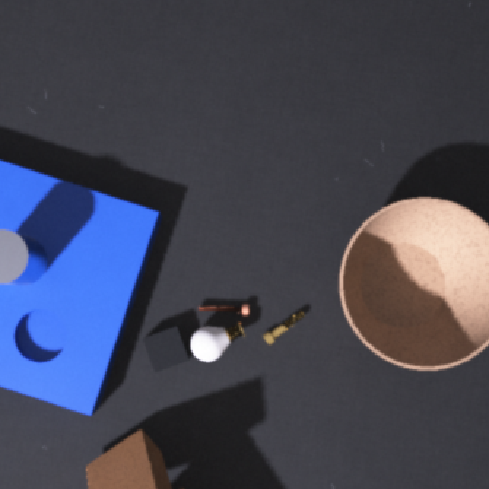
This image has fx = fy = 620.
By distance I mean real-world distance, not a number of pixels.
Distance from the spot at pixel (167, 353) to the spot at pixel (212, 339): 4 cm
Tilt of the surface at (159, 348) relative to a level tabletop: 0 deg
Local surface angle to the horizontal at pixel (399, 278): 0 deg
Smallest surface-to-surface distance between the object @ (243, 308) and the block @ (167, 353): 2 cm
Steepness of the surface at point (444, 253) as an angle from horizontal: 56 deg
